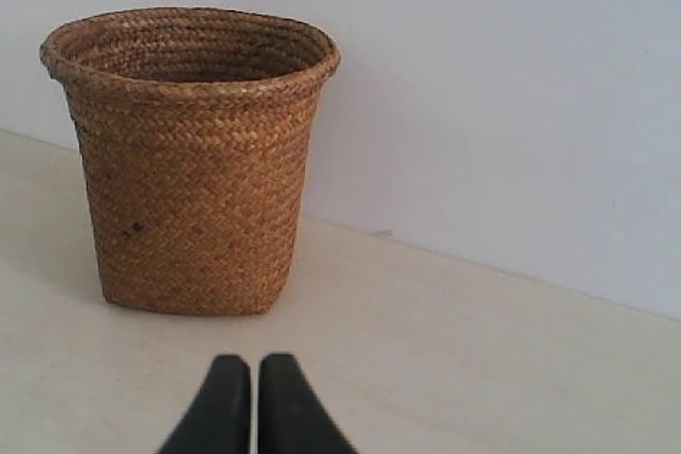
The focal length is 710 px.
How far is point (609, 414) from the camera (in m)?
0.57
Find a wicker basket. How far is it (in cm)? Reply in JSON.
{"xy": [195, 100], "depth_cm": 52.8}
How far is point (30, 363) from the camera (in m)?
0.61
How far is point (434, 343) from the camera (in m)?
0.64
